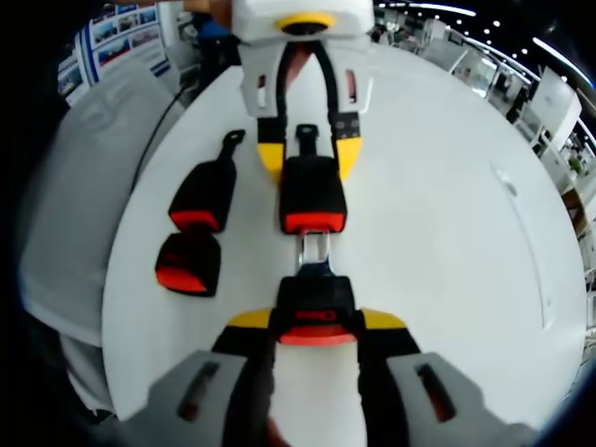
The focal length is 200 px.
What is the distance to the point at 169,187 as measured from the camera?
190 mm

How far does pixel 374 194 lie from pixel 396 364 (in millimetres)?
156

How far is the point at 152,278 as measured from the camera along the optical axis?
0.137 meters

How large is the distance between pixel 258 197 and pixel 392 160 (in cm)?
15.7

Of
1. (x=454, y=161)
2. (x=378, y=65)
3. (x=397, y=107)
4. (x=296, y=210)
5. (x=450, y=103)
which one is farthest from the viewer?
(x=378, y=65)

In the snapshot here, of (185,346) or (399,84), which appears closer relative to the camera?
(185,346)

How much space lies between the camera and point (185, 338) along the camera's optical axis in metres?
0.115

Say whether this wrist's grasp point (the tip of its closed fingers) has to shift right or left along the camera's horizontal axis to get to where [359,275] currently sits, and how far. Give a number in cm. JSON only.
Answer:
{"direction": "right", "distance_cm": 3.8}

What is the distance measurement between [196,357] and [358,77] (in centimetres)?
18.3

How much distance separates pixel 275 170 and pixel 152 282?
156 millimetres

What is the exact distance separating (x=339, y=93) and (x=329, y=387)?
207mm

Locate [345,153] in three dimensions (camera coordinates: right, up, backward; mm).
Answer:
(32, 58, -149)

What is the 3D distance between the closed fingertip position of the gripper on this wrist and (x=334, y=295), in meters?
0.025

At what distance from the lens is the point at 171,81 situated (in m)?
0.849

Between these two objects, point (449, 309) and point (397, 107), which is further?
point (397, 107)

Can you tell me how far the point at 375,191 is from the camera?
0.183 m

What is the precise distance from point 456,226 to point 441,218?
22 millimetres

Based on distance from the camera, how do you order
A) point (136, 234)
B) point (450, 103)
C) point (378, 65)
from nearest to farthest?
point (136, 234), point (450, 103), point (378, 65)

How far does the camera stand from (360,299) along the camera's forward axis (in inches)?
5.28

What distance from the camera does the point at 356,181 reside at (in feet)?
0.619

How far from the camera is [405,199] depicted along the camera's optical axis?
0.179 m

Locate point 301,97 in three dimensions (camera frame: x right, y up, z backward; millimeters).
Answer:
(-7, 222, -288)

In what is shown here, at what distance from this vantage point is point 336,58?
0.316ft

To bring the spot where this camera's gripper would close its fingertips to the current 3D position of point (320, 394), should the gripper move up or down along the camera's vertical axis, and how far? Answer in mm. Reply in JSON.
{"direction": "down", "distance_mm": 56}

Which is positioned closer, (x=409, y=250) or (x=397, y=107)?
(x=409, y=250)

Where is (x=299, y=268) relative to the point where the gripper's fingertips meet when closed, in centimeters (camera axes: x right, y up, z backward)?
(-0.8, 3.1, -1.4)

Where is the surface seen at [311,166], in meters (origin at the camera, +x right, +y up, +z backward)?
(0.005, 0.050, -0.161)
